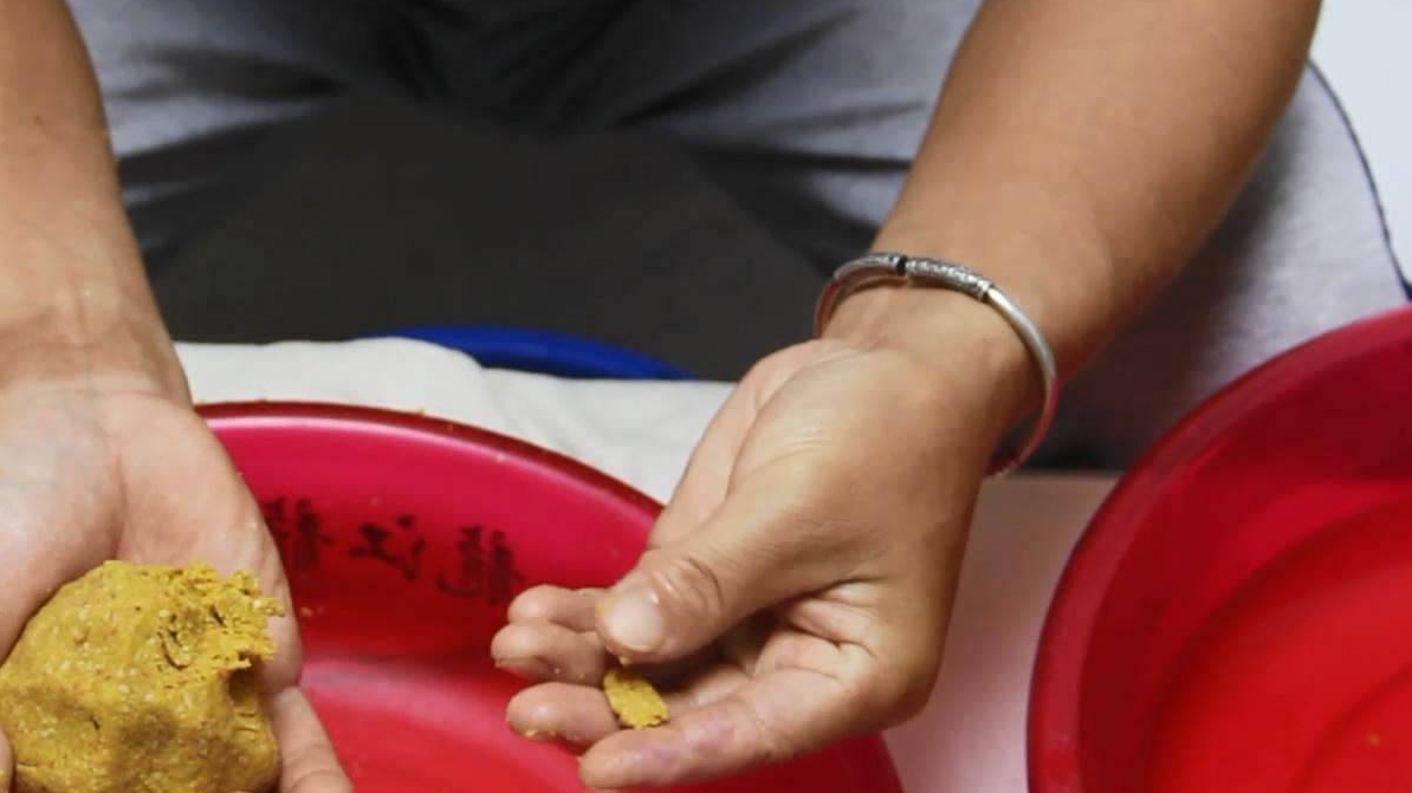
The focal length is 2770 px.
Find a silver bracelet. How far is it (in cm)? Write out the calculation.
Position in the image: (977, 292)
Edge pixels: (863, 255), (1059, 403)
Size in pixels = √((1059 - 863)² + (403 - 255)²) = 246 px
Physical size ≈ 6.3 cm
Depth = focal length · physical size / size in pixels = 2770 · 6.3 / 246 = 70.9 cm
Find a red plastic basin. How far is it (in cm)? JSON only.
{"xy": [388, 687], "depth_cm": 77.8}
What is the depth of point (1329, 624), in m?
0.76
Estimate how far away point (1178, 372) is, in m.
0.81
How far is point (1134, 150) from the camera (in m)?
0.74
